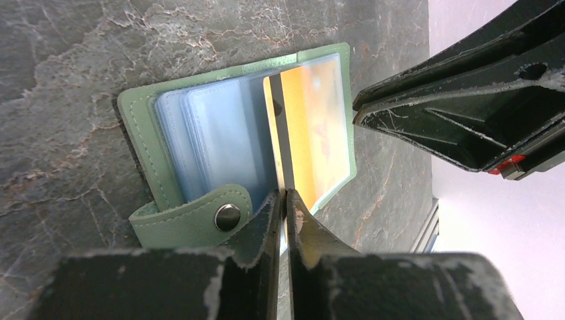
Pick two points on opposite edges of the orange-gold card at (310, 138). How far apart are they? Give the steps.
Physical size ≈ 8.8 cm
Opposite edges: (300, 65), (320, 201)
Size in pixels = √((320 - 300)² + (201 - 65)²) = 137 px
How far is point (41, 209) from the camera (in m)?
0.083
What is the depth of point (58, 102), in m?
0.085
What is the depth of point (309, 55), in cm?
18.5
